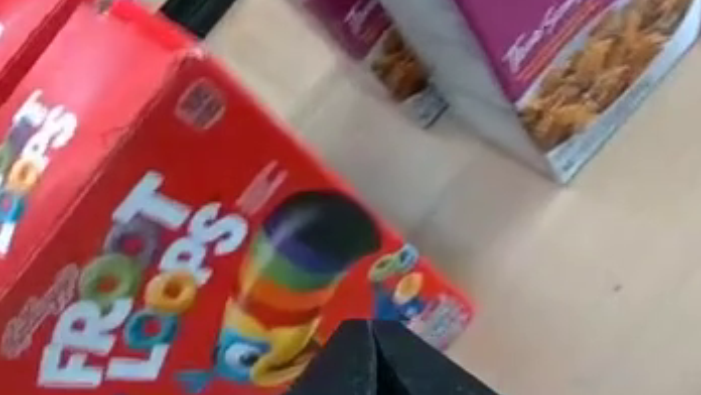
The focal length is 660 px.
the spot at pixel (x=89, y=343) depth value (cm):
11.6
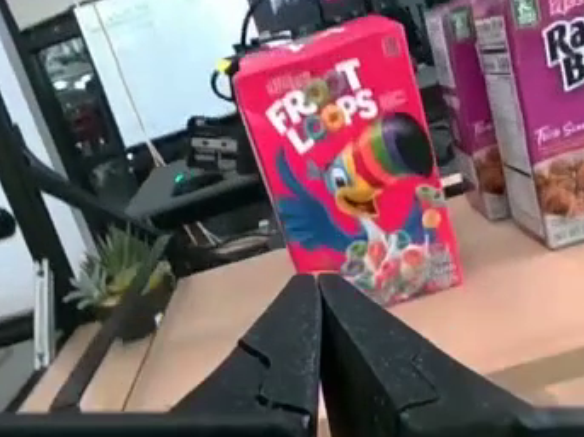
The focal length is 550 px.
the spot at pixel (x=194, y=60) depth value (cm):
333.6
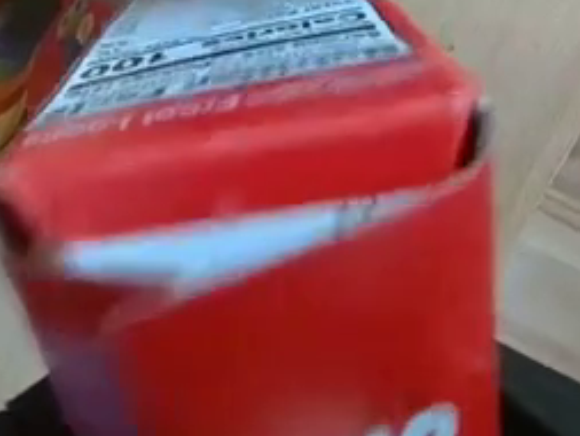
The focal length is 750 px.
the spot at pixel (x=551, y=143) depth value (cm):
21.5
